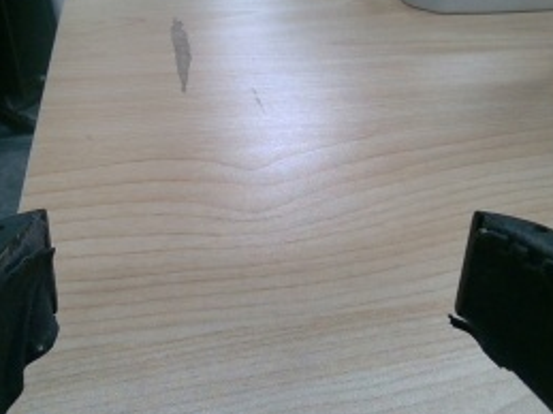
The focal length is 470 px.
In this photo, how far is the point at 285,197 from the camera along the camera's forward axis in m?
0.17

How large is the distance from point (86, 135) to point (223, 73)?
8.3 centimetres

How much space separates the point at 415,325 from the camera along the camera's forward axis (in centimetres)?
14.0

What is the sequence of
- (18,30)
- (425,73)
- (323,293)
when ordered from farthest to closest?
(18,30) > (425,73) > (323,293)

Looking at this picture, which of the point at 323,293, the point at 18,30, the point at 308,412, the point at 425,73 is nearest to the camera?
the point at 308,412

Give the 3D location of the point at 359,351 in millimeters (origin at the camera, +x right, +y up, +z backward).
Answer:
(23, -40, -131)

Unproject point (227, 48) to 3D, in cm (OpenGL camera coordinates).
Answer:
(-2.9, 9.0, -26.5)

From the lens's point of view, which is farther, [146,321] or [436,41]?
[436,41]

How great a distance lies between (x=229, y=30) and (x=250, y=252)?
7.04 inches

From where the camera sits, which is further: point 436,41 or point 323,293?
point 436,41

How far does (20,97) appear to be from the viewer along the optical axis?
980mm

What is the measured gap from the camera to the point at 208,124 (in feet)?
0.68

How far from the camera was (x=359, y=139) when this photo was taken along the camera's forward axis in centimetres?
20.8

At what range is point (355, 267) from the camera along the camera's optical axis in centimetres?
15.4

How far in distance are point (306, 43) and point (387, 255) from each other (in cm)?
16.2

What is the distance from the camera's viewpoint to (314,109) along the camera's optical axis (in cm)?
22.3

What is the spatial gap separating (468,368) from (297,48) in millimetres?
199

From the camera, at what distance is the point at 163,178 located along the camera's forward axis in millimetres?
177

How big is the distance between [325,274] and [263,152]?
0.07 m

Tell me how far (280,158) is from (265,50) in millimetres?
101

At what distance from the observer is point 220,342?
0.13 metres

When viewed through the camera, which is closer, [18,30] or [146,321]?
[146,321]

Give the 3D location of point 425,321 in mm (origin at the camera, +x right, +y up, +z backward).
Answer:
(43, -34, -141)
